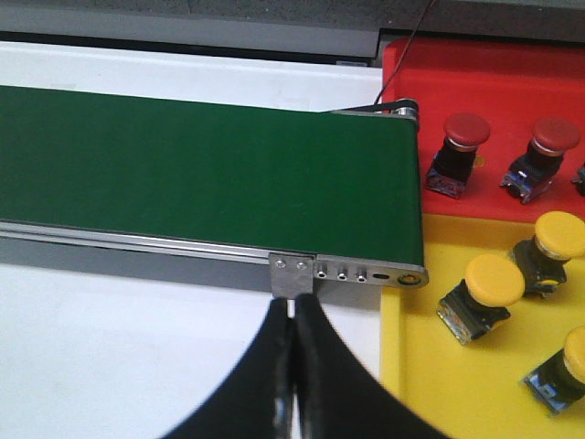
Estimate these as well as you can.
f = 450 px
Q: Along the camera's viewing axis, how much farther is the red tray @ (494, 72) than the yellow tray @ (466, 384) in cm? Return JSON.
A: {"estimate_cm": 20.0}
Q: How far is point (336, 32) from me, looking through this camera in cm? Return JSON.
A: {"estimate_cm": 53.2}
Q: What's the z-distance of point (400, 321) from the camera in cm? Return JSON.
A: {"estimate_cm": 33.8}
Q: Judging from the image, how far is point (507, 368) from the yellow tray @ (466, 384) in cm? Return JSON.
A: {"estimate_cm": 3.5}
